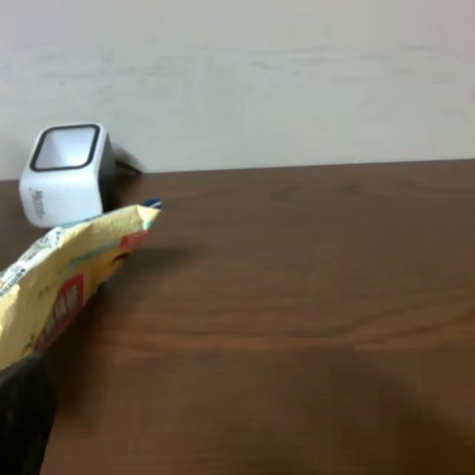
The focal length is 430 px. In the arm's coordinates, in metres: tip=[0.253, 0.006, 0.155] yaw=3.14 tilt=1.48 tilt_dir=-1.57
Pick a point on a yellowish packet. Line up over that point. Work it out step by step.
Yellowish packet: pixel (16, 312)
Where the gripper would land: below the image
Error right in the image ≈ -0.152 m
Error up in the image ≈ 0.128 m
Image right, in the arm's axes = (cos(yaw), sin(yaw)) = (cos(3.14), sin(3.14)) = (-1.000, 0.002)
Image up, in the arm's axes = (-sin(yaw), cos(yaw)) = (-0.002, -1.000)
Move = error right × image right + error up × image up = -0.152 × (-1.000, 0.002) + 0.128 × (-0.002, -1.000) = (0.152, -0.128) m
New position = tip + move = (0.253, 0.006) + (0.152, -0.128) = (0.405, -0.122) m
Length of the move = √(0.152² + (-0.128)²) = 0.199 m
Already lined up (within 0.02 m)? 0.199 ≥ 0.02, so no
